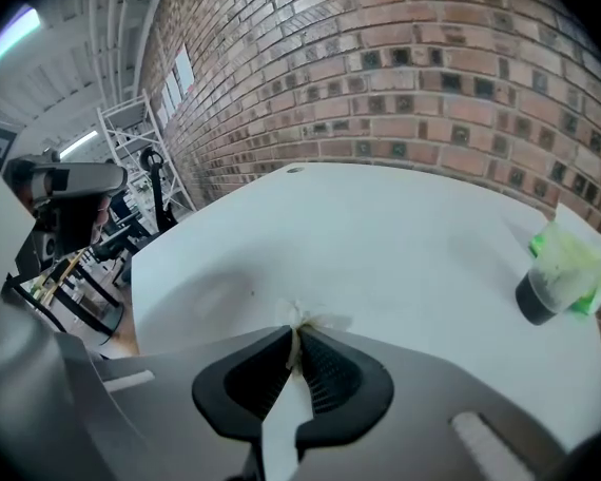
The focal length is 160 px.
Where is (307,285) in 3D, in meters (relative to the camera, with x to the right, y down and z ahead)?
(0.007, 0.043, 0.149)

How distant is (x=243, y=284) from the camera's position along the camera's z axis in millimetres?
163

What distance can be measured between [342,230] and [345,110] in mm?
402

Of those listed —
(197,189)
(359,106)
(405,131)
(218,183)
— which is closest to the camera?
(405,131)

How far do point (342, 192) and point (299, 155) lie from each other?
361mm

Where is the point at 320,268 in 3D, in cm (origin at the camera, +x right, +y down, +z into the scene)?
(2.0, 2.9, 16.3)

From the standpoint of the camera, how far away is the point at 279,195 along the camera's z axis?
33.7 centimetres

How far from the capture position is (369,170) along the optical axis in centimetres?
38.4

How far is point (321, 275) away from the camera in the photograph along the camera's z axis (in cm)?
15.5

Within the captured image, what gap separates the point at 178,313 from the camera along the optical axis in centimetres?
14.0

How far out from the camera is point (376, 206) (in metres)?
0.240

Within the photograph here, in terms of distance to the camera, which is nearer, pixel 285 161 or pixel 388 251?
pixel 388 251

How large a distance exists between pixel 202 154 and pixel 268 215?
1173 millimetres

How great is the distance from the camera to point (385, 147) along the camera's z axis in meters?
0.373

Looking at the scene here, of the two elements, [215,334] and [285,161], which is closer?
[215,334]

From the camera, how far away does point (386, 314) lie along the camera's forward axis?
4.39 inches

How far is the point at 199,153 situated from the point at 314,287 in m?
1.396

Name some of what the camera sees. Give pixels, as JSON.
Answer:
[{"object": "small crumpled white tissue", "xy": [301, 319]}]
